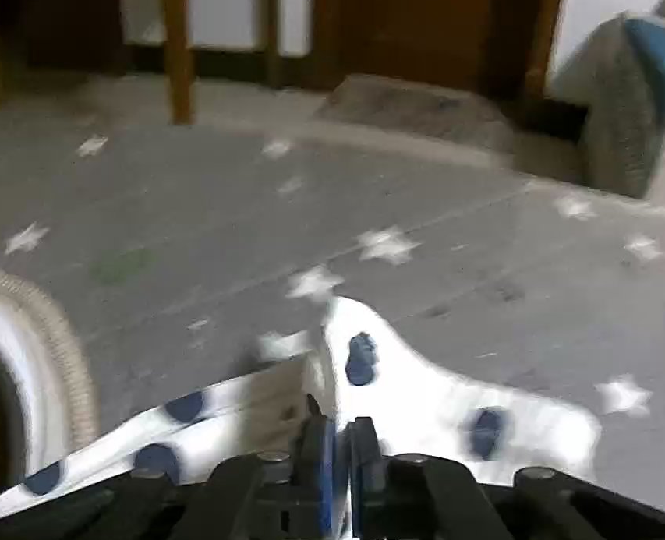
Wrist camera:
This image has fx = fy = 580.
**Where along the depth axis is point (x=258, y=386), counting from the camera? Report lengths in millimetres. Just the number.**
241

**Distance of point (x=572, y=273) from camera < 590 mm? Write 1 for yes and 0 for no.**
1

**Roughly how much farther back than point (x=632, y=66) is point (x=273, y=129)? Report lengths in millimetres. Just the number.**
592

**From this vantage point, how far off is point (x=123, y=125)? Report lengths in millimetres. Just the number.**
440

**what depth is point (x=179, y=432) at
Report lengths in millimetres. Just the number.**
222

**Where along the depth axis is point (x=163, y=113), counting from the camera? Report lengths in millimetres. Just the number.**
1990

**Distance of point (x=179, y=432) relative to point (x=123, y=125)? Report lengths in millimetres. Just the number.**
304

